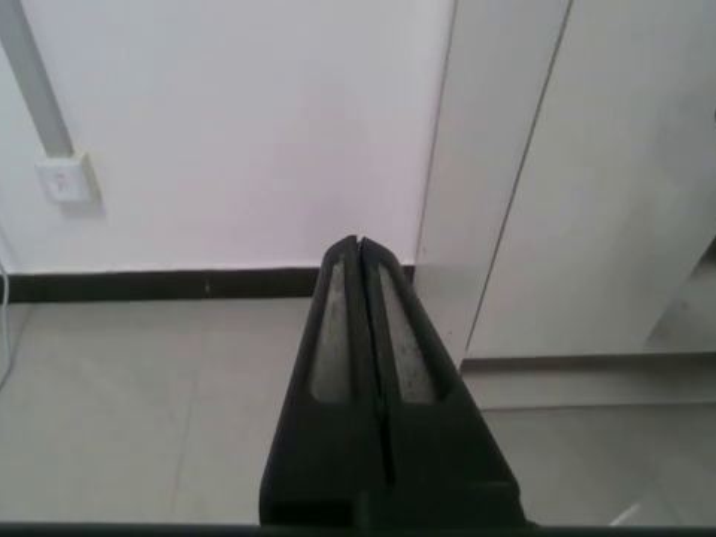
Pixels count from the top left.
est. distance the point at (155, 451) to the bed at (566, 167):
No bed in view.
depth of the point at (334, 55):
58.6 centimeters.
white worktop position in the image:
White worktop not visible.
